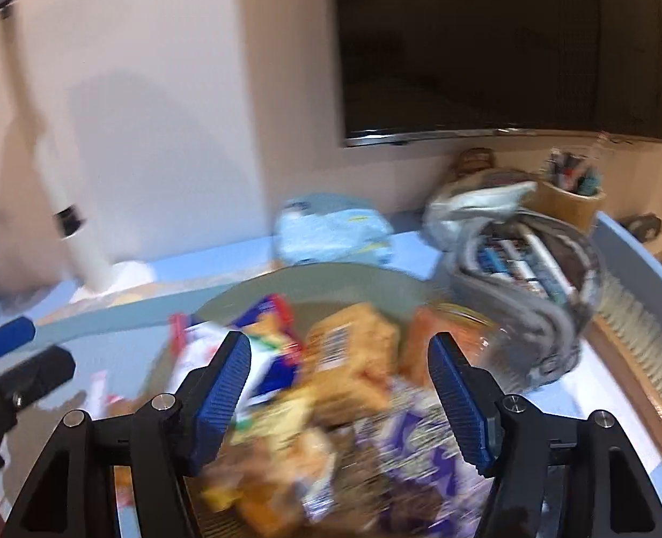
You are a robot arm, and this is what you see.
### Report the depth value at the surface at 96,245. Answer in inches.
14.4 in

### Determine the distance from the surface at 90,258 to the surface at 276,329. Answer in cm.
30.3 cm

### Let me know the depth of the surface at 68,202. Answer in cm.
31.2 cm

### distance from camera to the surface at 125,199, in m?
0.385 m

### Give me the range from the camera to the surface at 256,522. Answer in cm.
15.3 cm

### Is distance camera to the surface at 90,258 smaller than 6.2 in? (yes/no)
no

